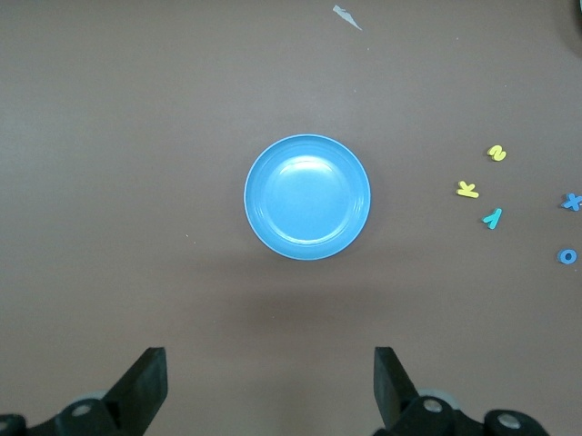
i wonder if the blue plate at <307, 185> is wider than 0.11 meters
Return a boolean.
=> true
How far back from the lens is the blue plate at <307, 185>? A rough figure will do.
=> 0.57 meters
